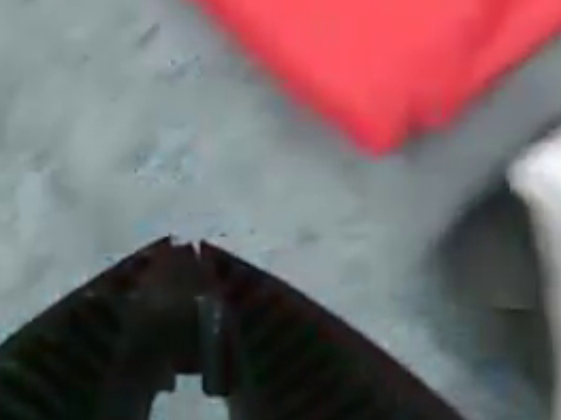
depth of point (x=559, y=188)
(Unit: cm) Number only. 18.5
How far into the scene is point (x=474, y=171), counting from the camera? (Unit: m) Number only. 0.232
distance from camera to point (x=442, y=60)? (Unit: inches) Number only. 7.7
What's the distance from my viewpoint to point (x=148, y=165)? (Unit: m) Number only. 0.219
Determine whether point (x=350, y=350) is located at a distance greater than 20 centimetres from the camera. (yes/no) no
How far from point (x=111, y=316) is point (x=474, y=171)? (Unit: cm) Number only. 13.3
